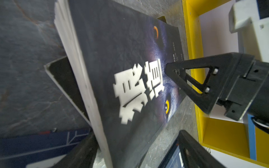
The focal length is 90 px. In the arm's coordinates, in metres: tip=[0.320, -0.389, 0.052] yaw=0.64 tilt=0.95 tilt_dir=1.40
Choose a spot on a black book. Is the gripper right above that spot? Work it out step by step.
Black book: at (131, 50)
Spot straight below the gripper: (135, 137)
Error right in the image ≈ -0.010 m
Error up in the image ≈ 0.081 m
Image right, in the arm's axes = (cos(yaw), sin(yaw)) = (cos(0.64), sin(0.64)) = (0.802, 0.597)
Image up, in the arm's axes = (-sin(yaw), cos(yaw)) = (-0.597, 0.802)
Move = error right × image right + error up × image up = -0.010 × (0.802, 0.597) + 0.081 × (-0.597, 0.802) = (-0.056, 0.059) m
New position = tip + move = (0.320, -0.389) + (-0.056, 0.059) = (0.264, -0.330) m
Distance to move = √((-0.056)² + 0.059²) = 0.081 m
Lined up (within 0.02 m)? 0.081 ≥ 0.02, so no
